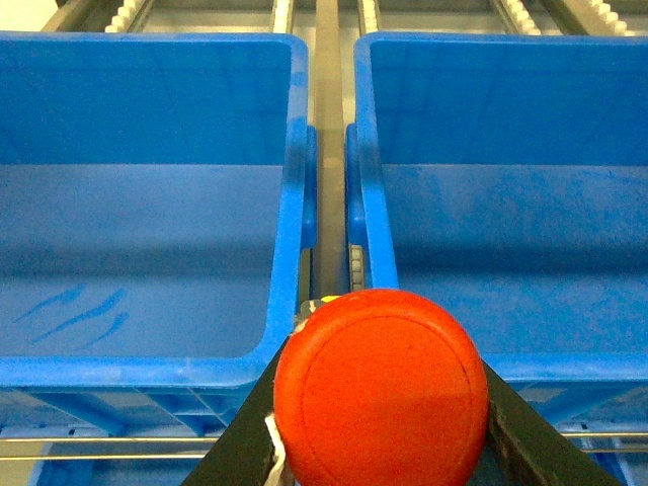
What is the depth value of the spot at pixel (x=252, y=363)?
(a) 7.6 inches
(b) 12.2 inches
a
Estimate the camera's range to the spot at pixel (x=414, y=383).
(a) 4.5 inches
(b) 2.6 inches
b
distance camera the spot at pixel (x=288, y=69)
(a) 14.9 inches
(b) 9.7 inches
a
